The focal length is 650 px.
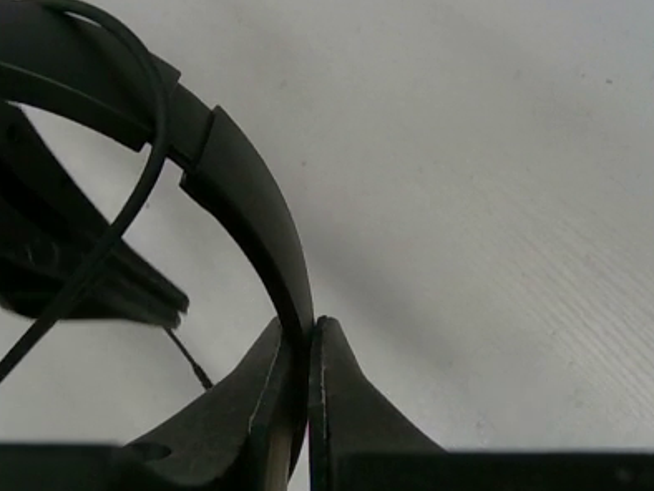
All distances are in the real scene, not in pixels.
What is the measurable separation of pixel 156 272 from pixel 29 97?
0.226 m

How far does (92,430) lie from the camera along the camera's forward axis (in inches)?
18.23

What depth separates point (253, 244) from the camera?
0.111 metres

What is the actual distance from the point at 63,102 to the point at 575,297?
1.117 ft

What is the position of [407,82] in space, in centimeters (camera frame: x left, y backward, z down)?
(-5.3, -42.6, -10.7)

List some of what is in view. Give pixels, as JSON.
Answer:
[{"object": "thin black cord", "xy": [118, 224]}]

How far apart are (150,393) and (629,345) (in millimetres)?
312

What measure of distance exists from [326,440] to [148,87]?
0.199ft

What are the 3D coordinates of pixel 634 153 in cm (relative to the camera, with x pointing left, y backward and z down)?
(-18.0, -37.7, -5.4)

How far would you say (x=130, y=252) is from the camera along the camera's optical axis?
30.4cm

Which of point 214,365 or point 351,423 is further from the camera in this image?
point 214,365

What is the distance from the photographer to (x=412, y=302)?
40.5 centimetres

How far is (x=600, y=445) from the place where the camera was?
0.360 metres

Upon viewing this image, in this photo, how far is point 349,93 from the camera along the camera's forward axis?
0.438 meters

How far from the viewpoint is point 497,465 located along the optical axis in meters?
0.035

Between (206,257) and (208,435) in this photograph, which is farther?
(206,257)

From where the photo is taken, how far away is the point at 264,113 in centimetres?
45.6

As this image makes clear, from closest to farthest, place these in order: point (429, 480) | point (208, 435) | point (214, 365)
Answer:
point (429, 480) → point (208, 435) → point (214, 365)
